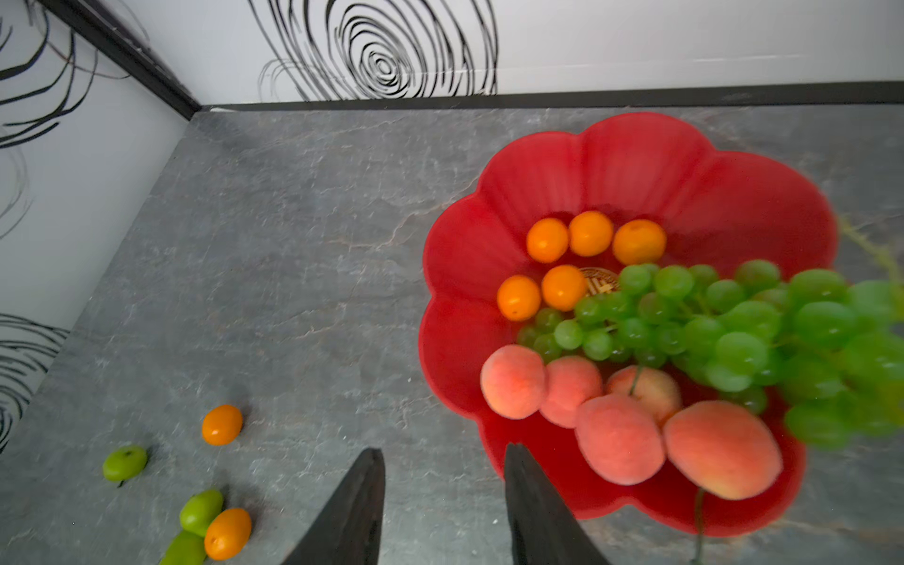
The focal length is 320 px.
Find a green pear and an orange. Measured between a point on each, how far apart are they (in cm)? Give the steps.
Green pear: pixel (202, 509), depth ≈ 27.4 cm
Orange: pixel (591, 226), depth ≈ 23.7 cm
Offset across the image ≈ 39.0 cm
Depth offset = 27.4 − 23.7 = 3.7 cm
Distance = √(offset across the image² + depth offset²) = √(39.0² + 3.7²) = 39.2 cm
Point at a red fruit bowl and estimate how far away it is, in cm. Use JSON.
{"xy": [736, 208], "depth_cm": 20.8}
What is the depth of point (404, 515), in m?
0.24
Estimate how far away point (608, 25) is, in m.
0.28
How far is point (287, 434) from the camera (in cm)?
29.7
